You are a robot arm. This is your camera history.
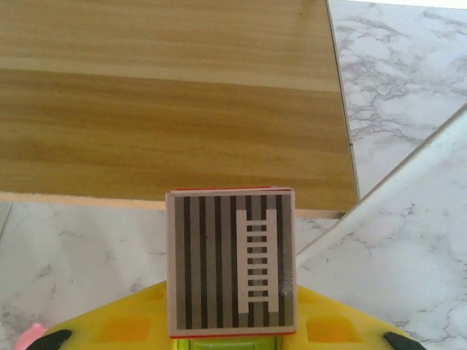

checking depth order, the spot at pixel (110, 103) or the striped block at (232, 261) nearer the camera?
striped block at (232, 261)

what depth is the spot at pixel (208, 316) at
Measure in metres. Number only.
0.062

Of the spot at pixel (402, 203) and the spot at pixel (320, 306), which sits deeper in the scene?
spot at pixel (402, 203)

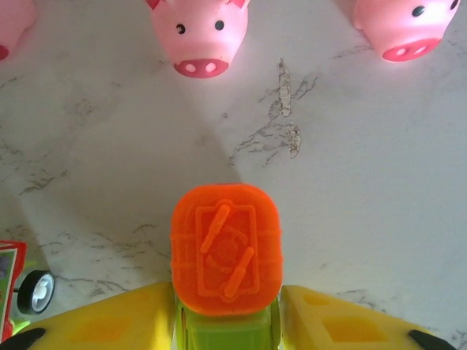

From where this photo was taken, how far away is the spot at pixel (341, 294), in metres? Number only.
0.099

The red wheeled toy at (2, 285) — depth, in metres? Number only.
0.078

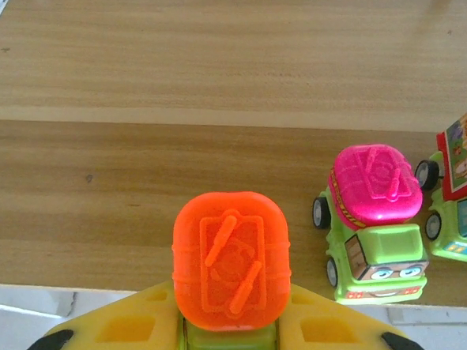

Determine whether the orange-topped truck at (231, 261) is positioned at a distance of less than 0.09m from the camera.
yes

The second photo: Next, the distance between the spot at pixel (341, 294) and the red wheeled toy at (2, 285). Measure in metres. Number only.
0.097

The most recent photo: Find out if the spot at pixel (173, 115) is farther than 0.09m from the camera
yes

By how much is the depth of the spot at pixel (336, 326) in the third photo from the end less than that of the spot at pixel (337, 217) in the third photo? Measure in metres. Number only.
0.043

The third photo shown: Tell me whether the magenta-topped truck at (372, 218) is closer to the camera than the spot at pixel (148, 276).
yes

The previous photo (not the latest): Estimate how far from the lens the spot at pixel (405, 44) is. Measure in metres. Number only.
0.101

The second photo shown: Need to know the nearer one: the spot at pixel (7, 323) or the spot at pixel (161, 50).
spot at pixel (7, 323)

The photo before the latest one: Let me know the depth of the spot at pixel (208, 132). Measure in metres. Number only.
0.108

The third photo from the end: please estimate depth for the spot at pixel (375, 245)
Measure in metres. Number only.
0.318

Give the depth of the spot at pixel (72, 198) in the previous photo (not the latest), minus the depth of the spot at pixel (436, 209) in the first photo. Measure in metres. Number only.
-0.240

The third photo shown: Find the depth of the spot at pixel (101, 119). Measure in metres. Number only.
0.154

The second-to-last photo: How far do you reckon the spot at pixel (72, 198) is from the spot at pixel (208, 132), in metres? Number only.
0.051

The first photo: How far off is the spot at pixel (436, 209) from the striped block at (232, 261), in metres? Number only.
0.358

